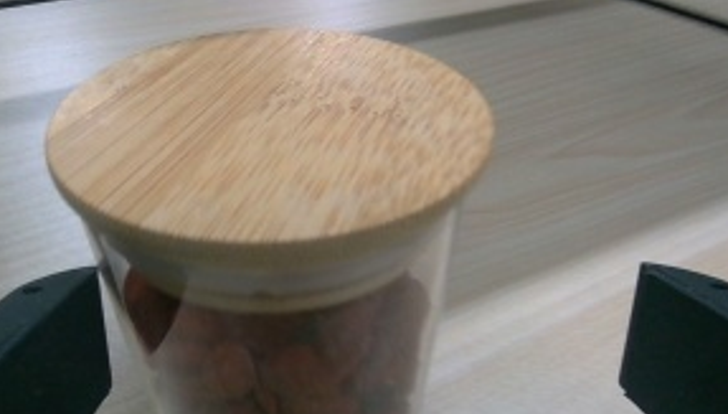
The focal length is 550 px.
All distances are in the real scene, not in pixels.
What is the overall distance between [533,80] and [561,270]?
14.4cm

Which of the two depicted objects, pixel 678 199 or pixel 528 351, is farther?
pixel 678 199

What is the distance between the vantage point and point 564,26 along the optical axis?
0.352 metres

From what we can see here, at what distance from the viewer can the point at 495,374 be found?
138 millimetres

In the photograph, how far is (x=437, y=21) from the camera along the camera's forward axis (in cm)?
35.0

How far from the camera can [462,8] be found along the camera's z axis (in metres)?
0.371

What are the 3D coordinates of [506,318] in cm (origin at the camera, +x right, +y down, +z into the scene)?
(3.9, 3.1, 15.4)

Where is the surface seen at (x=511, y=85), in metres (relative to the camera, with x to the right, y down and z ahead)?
(0.071, -0.059, 0.280)

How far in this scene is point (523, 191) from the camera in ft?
0.674

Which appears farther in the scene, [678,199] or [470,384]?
[678,199]

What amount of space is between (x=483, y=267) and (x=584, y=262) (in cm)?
3.2

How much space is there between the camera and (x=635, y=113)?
0.860 ft

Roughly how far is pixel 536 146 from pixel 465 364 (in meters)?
0.121

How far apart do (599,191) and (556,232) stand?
3.4 cm

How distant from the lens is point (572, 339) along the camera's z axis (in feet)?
0.487

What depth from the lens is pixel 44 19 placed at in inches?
12.90

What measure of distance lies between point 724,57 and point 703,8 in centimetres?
8.2

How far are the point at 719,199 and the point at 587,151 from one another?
0.049 metres

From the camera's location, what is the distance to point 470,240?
0.182 m

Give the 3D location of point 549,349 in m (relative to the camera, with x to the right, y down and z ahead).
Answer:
(0.048, 0.037, 0.145)

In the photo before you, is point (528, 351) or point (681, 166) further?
point (681, 166)
